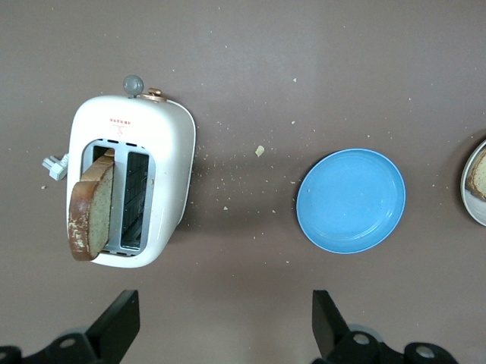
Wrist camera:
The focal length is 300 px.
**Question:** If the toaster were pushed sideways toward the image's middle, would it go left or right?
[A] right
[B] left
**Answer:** [A] right

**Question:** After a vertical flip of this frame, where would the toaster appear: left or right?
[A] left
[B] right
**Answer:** [A] left

